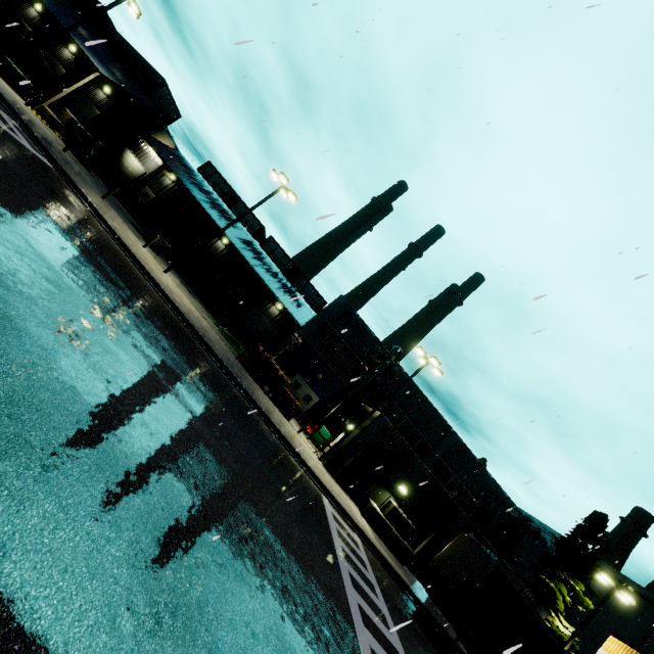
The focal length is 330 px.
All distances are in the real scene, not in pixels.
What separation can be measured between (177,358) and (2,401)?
7.34 m

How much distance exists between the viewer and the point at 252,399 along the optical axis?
16172 millimetres

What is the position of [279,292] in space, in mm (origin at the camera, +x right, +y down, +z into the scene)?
(-4650, -3350, 32000)

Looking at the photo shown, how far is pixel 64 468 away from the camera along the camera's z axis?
3.87m

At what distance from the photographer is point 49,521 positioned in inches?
128

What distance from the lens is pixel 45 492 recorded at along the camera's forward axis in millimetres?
3439

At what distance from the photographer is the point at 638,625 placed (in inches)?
1291

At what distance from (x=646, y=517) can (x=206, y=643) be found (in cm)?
6747

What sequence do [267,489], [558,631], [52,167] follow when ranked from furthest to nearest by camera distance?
[558,631] → [52,167] → [267,489]

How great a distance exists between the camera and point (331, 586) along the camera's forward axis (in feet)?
27.6

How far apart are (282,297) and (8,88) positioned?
2232cm

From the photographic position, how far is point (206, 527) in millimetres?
5496

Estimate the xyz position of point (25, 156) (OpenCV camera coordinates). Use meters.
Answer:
(-11.67, -6.57, 12.63)

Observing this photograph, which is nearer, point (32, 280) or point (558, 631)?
point (32, 280)

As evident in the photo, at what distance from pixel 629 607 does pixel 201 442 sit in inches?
2017

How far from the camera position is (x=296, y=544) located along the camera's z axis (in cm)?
841

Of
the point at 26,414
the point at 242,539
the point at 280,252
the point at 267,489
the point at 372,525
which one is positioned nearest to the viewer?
the point at 26,414

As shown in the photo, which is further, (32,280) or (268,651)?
(32,280)

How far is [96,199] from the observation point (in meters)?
18.3

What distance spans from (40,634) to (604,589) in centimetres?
5547

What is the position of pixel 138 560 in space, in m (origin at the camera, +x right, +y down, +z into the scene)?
(-2.21, 2.74, 3.84)

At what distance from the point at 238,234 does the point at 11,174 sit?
24.7m

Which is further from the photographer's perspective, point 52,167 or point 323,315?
point 323,315
